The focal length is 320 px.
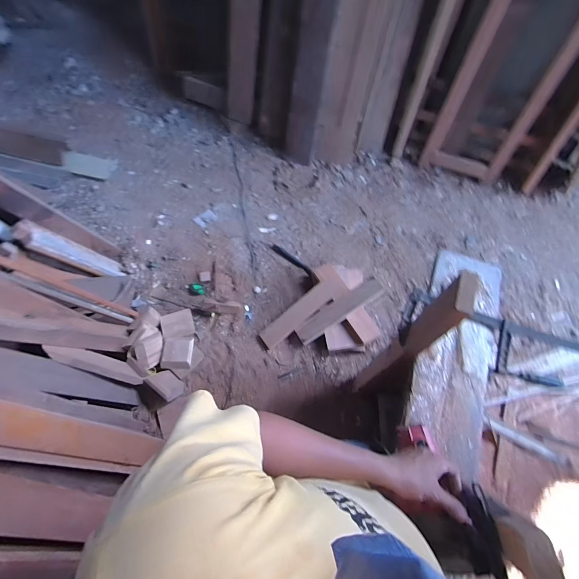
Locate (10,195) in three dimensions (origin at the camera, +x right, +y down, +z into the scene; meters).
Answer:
(-1.028, -0.346, 1.189)

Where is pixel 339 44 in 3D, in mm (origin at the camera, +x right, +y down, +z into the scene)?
(268, -1316, 1736)

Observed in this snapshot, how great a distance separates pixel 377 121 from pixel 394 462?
2129 millimetres

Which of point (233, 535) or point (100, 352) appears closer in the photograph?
point (233, 535)

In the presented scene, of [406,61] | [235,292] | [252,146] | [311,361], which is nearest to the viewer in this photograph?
[311,361]

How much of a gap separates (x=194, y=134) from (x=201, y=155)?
0.242 meters

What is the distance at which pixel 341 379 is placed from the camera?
147.5cm

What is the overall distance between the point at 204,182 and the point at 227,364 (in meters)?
1.228

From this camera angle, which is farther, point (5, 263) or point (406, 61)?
point (406, 61)

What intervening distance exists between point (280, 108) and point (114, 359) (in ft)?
5.705

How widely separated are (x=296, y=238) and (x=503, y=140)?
52.85 inches

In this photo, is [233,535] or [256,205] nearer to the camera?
[233,535]

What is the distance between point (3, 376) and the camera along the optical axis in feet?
3.215

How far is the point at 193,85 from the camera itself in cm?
223.3

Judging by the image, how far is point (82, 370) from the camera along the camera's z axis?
1222mm

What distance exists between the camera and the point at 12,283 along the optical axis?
1042 mm

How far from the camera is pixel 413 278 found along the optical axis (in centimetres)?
176.8

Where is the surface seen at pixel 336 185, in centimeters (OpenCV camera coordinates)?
(30.4, -67.2, 208.3)

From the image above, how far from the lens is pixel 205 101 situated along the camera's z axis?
7.620 feet

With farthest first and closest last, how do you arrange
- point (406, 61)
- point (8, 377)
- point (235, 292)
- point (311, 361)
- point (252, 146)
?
point (252, 146) → point (406, 61) → point (235, 292) → point (311, 361) → point (8, 377)

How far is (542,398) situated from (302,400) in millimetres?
980

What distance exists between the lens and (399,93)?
199.7cm

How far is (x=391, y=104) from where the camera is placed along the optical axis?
6.710 feet
